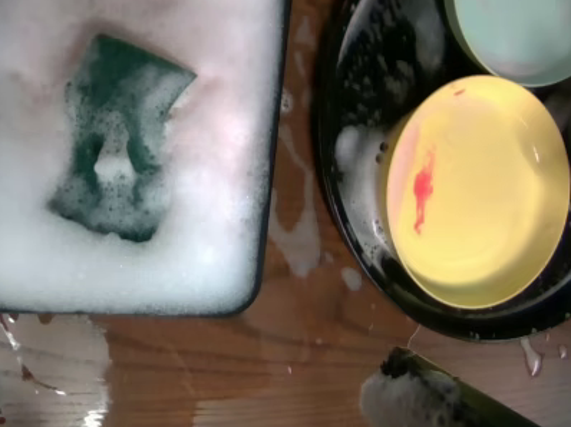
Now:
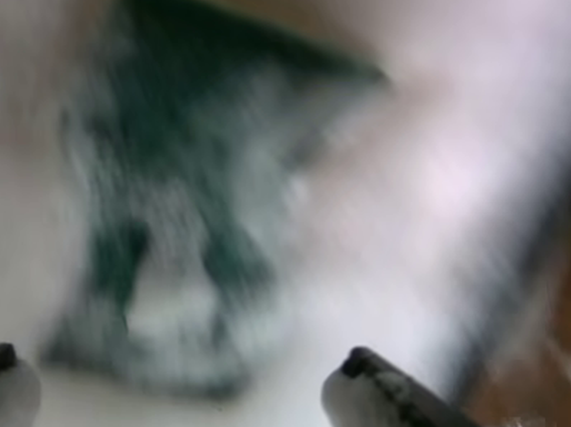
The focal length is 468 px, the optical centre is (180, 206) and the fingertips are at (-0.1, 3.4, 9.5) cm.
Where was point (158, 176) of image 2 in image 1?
[108, 109]
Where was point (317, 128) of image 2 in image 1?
[172, 97]
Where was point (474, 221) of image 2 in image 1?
[248, 144]
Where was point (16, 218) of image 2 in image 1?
[42, 133]
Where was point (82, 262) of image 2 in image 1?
[69, 159]
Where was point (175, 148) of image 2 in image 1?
[115, 97]
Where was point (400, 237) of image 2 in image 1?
[217, 151]
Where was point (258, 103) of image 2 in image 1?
[148, 81]
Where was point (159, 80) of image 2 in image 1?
[108, 70]
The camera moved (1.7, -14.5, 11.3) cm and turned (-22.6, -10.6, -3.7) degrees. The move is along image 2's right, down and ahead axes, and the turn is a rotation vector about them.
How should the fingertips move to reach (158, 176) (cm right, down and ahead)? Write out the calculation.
In image 1: (108, 109)
Lens distortion: small
With the camera's turn undone = (108, 109) rotated by (22.6, 10.6, 3.7) degrees = (205, -114)
Disparity in y = -114 - 176 = -290 px
Pixels from centre = -114 - 206 = -320 px
Depth = (focal length * move down - pixels from centre * move ahead) / disparity = (468 * (-14.5) - (-320) * 11.3) / (-290) = (-6786 - (-3616)) / (-290) = -3170 / (-290) = 10.9 cm
Right of the camera = (x - centre x) * depth / focal length = (158 - 180) * 10.9 / 468 = -0.5 cm
Down from the camera = (y - centre y) * depth / focal length = (176 - 206) * 10.9 / 468 = -0.7 cm
From the fingertips = (right, down, depth) - fingertips = (-0.5, -0.7, 10.9) - (-0.1, 3.4, 9.5) = (-0.4, -4.1, 1.4) cm
Between the fingers? no
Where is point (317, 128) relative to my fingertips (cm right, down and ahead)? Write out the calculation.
In image 1: (172, 97)
Lens distortion: small
With the camera's turn undone = (172, 97) rotated by (22.6, 10.6, 3.7) degrees = (283, -132)
Disparity in y = -132 - 128 = -260 px
Pixels from centre = -132 - 206 = -338 px
Depth = (focal length * move down - pixels from centre * move ahead) / disparity = (468 * (-14.5) - (-338) * 11.3) / (-260) = (-6786 - (-3819.4)) / (-260) = -2966.6 / (-260) = 11.4 cm
Right of the camera = (x - centre x) * depth / focal length = (317 - 180) * 11.4 / 468 = 3.3 cm
Down from the camera = (y - centre y) * depth / focal length = (128 - 206) * 11.4 / 468 = -1.9 cm
From the fingertips = (right, down, depth) - fingertips = (3.3, -1.9, 11.4) - (-0.1, 3.4, 9.5) = (3.4, -5.3, 1.9) cm
Between the fingers? no
